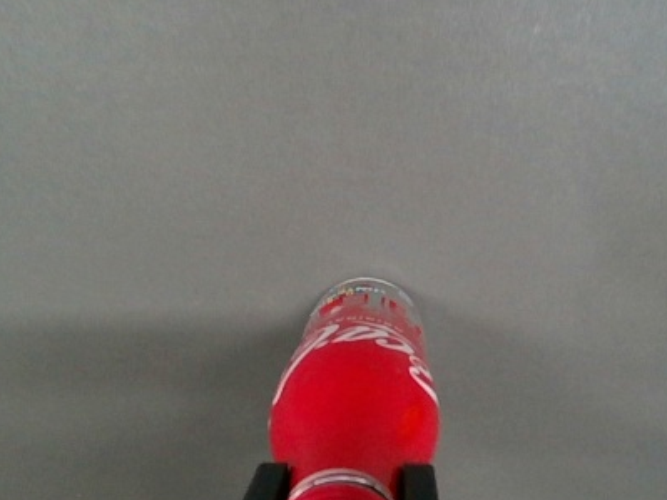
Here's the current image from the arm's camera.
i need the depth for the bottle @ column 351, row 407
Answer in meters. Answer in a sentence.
The bottle @ column 351, row 407 lies at roughly 0.154 m from the camera.

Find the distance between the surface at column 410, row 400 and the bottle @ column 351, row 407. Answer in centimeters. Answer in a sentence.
The distance separating the surface at column 410, row 400 and the bottle @ column 351, row 407 is roughly 1.7 cm.

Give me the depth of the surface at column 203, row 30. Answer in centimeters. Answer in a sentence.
The range from the camera to the surface at column 203, row 30 is 28.3 cm.

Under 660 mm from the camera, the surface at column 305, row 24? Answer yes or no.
Yes

